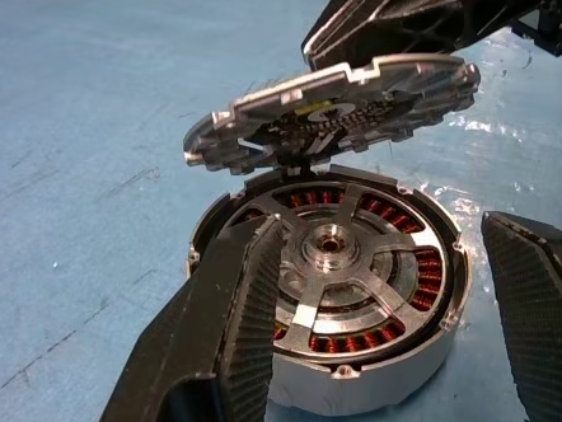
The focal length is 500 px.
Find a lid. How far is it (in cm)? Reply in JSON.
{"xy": [323, 113], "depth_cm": 11.7}
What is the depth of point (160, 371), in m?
0.063
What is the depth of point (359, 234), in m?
0.164
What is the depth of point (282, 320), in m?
0.140
